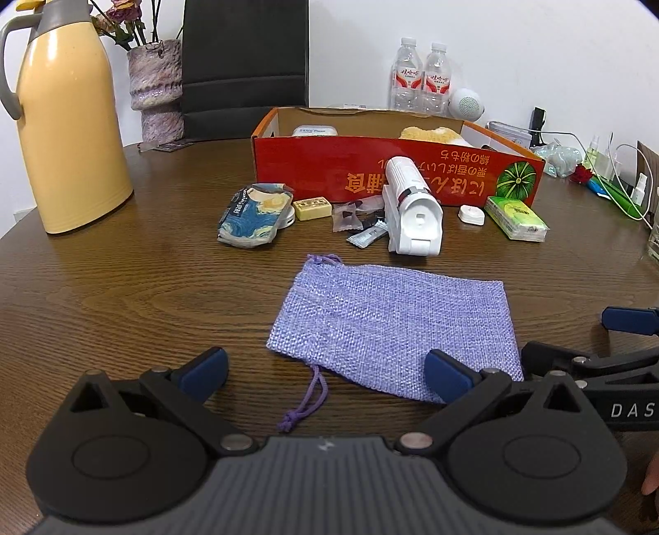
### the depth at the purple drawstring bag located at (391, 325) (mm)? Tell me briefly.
Approximately 166 millimetres.

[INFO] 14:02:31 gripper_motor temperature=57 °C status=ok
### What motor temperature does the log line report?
57 °C

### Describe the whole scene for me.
A dark wooden table holds a purple drawstring pouch, with a red cardboard box and various small items behind it. A yellow jug and a vase of flowers stand on the left, and two clear bottles stand at the back near a white wall. Black gripper parts with blue pads reach in from the bottom and right edges.

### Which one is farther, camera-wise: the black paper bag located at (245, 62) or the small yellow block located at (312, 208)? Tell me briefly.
Looks like the black paper bag.

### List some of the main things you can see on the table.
Drawstring pouch, red box, yellow jug, vase, water bottles

